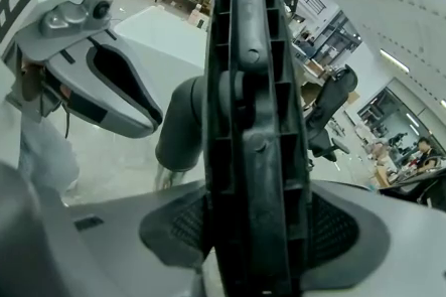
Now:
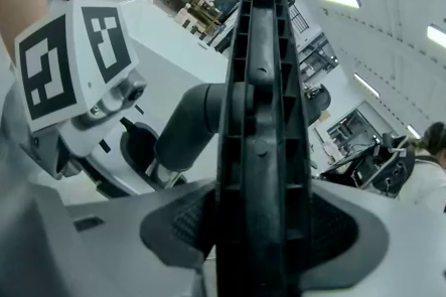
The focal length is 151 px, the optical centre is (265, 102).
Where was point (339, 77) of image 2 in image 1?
[365, 54]
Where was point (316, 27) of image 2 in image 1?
[333, 6]
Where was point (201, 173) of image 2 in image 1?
hidden
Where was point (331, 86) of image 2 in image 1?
[357, 65]
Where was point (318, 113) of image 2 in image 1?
[346, 95]
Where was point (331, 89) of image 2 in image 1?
[357, 68]
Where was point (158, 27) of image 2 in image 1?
[174, 32]
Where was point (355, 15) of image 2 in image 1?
out of view
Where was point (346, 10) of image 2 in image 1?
out of view
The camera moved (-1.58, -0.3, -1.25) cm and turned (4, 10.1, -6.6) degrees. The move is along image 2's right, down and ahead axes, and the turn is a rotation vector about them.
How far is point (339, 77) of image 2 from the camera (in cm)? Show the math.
Same point in image 1: (365, 54)
Lens distortion: too large to triangulate
Estimated depth ≈ 504.9 cm
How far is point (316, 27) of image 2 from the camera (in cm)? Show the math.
Same point in image 1: (333, 6)
Lens distortion: too large to triangulate
Estimated depth ≈ 494.4 cm
